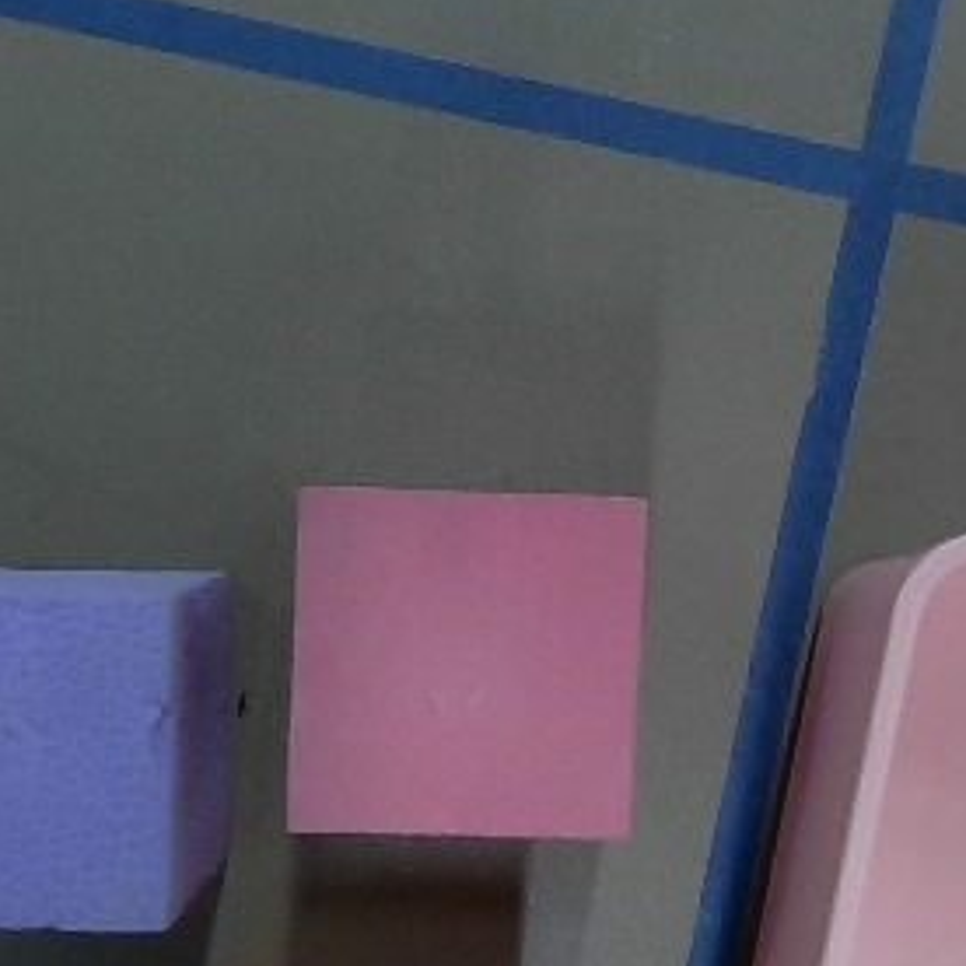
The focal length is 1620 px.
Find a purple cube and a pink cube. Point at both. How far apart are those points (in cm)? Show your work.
Purple cube: at (29, 726), depth ~ 27.5 cm
Pink cube: at (463, 684), depth ~ 27.8 cm
Offset in the image plane ~ 7.4 cm
Depth offset = 27.8 - 27.5 = 0.3 cm
Distance = sqrt(offset in the image plane**2 + depth offset**2) = sqrt(7.4**2 + 0.3**2) = 7.4 cm
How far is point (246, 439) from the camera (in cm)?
33.2
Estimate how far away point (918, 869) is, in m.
0.339
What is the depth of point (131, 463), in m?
0.331
